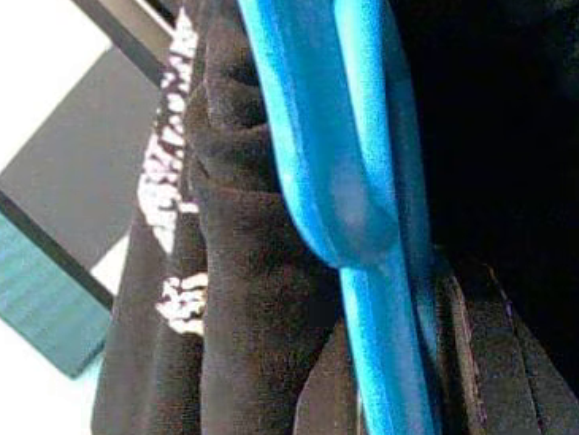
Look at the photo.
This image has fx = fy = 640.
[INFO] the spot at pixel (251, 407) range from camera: 10 cm
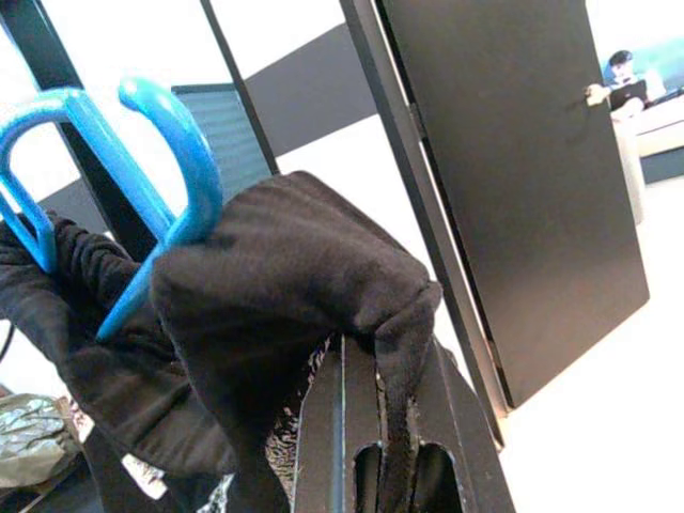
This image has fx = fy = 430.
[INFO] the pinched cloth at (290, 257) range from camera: 9 cm
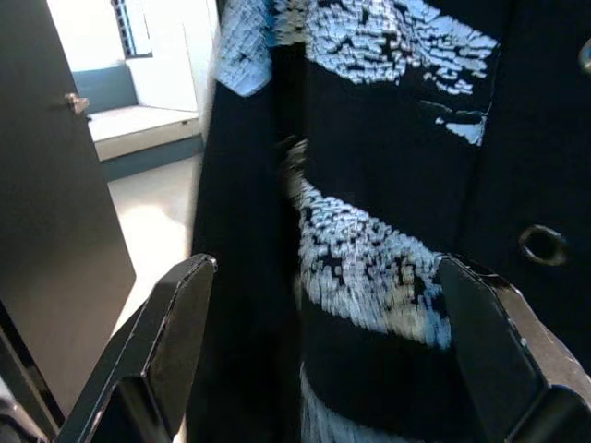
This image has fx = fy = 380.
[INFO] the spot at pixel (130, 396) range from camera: 7 cm
